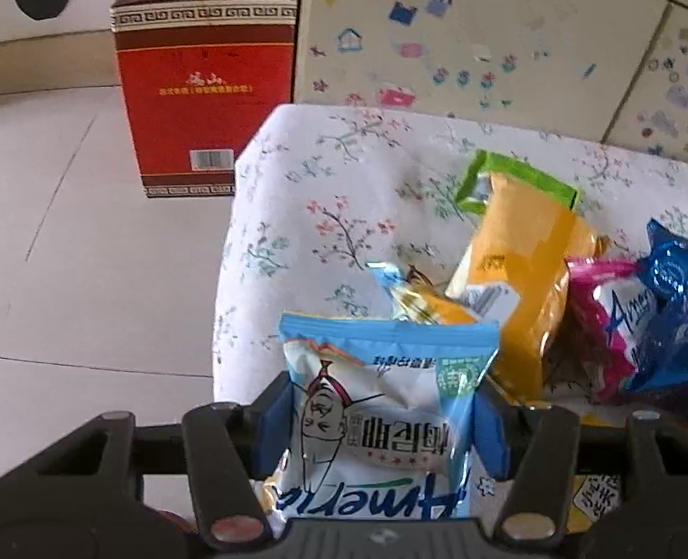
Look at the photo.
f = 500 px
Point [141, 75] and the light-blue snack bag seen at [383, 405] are 52 centimeters apart.
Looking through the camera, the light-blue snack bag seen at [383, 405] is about 13 centimeters away.
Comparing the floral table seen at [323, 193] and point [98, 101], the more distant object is point [98, 101].
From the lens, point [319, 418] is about 13 centimeters away.
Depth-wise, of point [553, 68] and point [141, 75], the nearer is point [553, 68].
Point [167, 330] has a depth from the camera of 55 centimeters.
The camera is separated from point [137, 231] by 63 centimeters.
